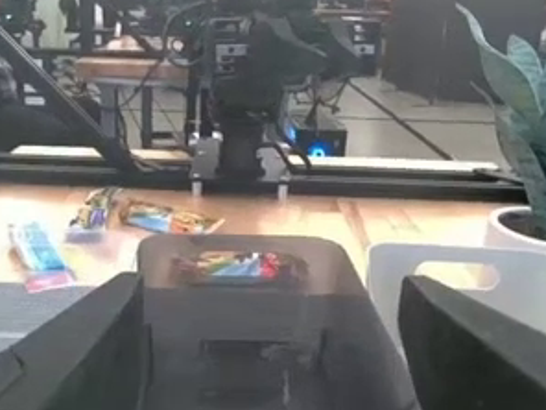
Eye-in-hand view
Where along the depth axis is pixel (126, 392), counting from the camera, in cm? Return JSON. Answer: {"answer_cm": 9.1}
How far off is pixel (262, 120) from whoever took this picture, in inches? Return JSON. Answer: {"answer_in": 29.1}
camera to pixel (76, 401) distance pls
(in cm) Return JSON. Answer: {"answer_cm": 6.8}
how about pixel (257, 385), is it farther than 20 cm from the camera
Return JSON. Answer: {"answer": true}
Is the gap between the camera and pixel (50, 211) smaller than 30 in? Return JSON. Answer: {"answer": true}
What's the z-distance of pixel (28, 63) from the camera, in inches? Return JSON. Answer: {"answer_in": 28.8}
